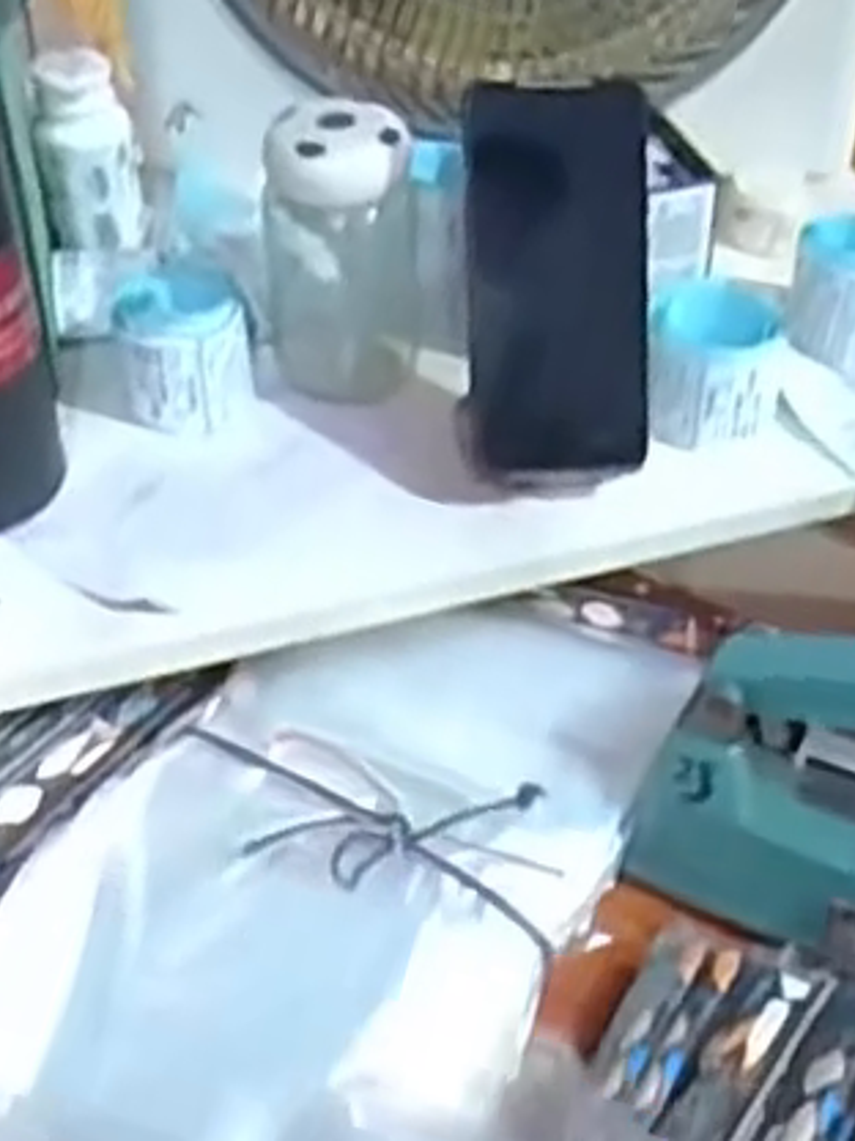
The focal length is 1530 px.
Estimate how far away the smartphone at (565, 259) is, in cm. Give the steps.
Edge pixels: (556, 86), (556, 484)
Physical span across the line of sight ≈ 16.9 cm
Span in pixels = 484 - 86 = 398 px
Depth = focal length · physical span / span in pixels = 1530 · 16.9 / 398 = 65.0 cm
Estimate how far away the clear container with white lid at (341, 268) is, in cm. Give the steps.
Edge pixels: (337, 98), (345, 402)
Physical span across the line of sight ≈ 14.4 cm
Span in pixels = √((345 - 337)² + (402 - 98)²) = 304 px
Depth = focal length · physical span / span in pixels = 1530 · 14.4 / 304 = 72.5 cm
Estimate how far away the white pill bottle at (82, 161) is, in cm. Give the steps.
Edge pixels: (74, 46), (103, 250)
Physical span across the line of sight ≈ 10.5 cm
Span in pixels = √((103 - 74)² + (250 - 46)²) = 206 px
Depth = focal length · physical span / span in pixels = 1530 · 10.5 / 206 = 78.0 cm
